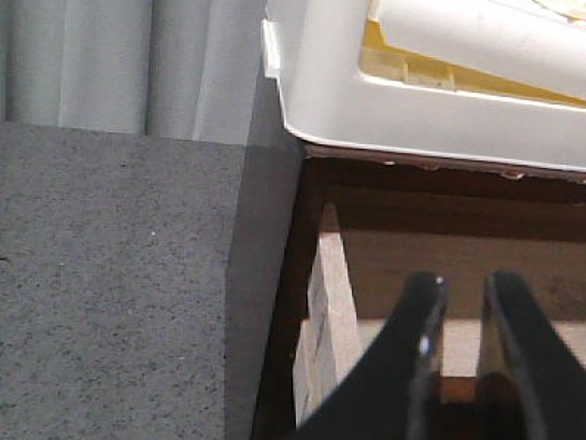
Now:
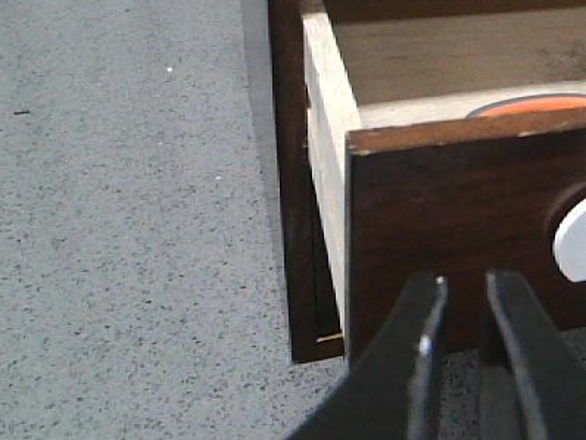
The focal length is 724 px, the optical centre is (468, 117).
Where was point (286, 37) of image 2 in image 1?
[299, 252]
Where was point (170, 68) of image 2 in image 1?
[153, 232]
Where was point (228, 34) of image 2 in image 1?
[217, 204]
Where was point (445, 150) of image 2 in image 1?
[445, 408]
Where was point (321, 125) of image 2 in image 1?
[322, 349]
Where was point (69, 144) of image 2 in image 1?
[39, 300]
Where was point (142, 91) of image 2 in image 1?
[121, 253]
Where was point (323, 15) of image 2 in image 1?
[336, 235]
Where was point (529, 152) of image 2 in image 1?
hidden
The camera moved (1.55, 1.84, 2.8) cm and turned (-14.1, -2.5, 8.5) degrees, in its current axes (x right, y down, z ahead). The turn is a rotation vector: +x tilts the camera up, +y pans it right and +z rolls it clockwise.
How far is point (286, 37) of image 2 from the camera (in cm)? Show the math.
In image 1: (299, 252)
Lens distortion: small
Corrected for the turn = (299, 252) rotated by (14.1, 2.5, -8.5) degrees = (343, 93)
Shift in x = 343 − 286 = 57 px
Pixels from centre = 343 − 468 = -125 px
Depth = (focal length × move right − pixels from centre × move ahead) ÷ shift = (724 × 1.55 − (-125) × 2.8) ÷ 57 = (1122.2 − (-350)) ÷ 57 = 1472.2 ÷ 57 = 25.8 cm
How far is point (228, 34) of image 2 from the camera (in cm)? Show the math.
In image 1: (217, 204)
Lens distortion: small
Corrected for the turn = (217, 204) rotated by (14.1, 2.5, -8.5) degrees = (255, 59)
Shift in x = 255 − 228 = 27 px
Pixels from centre = 255 − 468 = -213 px
Depth = (focal length × move right − pixels from centre × move ahead) ÷ shift = (724 × 1.55 − (-213) × 2.8) ÷ 27 = (1122.2 − (-596.4)) ÷ 27 = 1718.6 ÷ 27 = 63.7 cm
